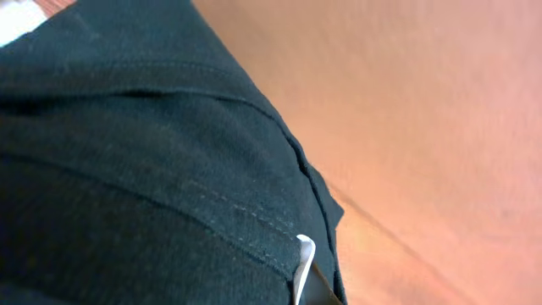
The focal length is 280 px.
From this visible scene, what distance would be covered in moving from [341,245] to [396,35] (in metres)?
0.394

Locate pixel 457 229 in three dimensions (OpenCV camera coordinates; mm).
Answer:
(339, 138, 497)

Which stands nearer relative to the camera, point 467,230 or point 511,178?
point 511,178

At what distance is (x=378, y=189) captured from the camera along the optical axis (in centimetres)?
48.1

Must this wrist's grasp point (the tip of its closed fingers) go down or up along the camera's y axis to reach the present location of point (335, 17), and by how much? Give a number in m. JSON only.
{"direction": "up", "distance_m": 0.160}

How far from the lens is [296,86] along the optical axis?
0.347m

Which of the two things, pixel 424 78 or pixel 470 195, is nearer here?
pixel 424 78

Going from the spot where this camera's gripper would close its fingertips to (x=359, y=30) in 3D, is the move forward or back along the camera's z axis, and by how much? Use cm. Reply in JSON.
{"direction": "forward", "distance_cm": 16.0}

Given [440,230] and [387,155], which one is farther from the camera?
[440,230]

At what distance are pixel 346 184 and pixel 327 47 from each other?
29.2 cm

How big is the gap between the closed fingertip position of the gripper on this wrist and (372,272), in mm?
548

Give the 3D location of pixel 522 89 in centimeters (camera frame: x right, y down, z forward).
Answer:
(22.5, -5.8, 24.5)

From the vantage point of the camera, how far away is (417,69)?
10.49 inches

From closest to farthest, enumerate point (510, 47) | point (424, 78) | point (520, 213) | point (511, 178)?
point (510, 47), point (424, 78), point (511, 178), point (520, 213)

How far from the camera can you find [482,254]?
1.799ft

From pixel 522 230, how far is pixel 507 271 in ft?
0.696

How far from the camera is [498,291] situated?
0.684m

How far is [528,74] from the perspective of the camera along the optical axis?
0.233 m

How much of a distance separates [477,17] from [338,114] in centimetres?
17.5

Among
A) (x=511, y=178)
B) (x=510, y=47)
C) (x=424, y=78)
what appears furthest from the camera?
(x=511, y=178)

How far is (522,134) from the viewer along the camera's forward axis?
0.931 ft

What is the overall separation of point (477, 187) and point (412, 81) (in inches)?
8.41

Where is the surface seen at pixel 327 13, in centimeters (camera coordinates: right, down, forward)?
(5.1, -13.0, 25.3)

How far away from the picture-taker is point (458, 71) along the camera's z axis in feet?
0.829

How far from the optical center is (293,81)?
13.44 inches

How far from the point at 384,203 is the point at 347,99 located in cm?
27.1

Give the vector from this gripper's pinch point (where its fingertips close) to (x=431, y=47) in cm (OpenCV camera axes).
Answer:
(14.4, -12.8, 14.9)
